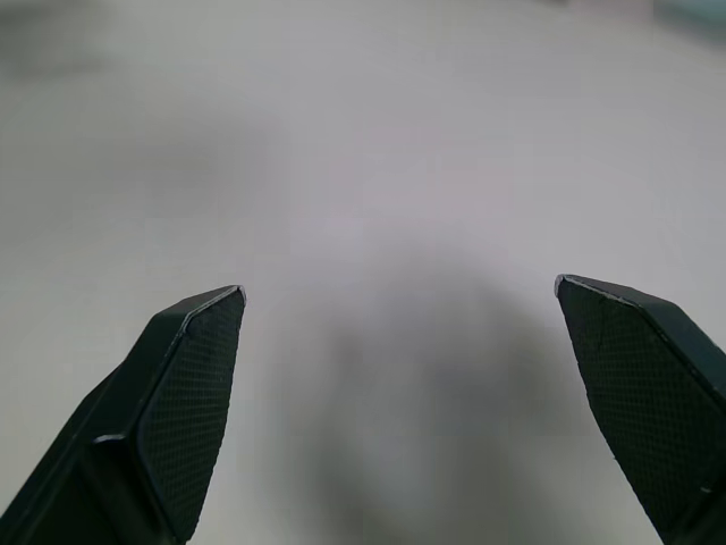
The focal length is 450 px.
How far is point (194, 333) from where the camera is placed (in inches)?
2.88

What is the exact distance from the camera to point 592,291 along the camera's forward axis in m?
0.086

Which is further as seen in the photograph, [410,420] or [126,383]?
[410,420]

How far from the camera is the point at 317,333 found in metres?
0.147

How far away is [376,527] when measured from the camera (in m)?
0.112

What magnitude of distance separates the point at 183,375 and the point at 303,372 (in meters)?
0.072

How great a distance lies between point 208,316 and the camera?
0.079 metres

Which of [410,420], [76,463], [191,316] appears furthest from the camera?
[410,420]

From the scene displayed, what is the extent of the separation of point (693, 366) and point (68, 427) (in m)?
0.084

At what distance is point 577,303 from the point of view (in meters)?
0.092

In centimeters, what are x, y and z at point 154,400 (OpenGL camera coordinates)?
(-2.7, -1.7, -6.0)

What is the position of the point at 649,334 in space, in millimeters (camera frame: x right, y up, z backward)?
(45, -10, -69)

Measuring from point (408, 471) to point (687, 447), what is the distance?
7.4cm

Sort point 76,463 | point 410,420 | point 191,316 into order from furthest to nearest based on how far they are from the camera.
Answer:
point 410,420
point 191,316
point 76,463

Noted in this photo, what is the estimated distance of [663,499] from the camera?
0.216ft

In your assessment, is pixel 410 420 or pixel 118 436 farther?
pixel 410 420

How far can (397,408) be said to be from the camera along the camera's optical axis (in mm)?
134

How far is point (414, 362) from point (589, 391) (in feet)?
0.202

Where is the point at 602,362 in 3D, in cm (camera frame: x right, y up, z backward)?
(4.6, -1.7, -8.3)

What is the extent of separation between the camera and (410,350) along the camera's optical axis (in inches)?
5.74

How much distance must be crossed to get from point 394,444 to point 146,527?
7.8 cm

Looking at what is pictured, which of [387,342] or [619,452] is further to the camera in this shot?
[387,342]
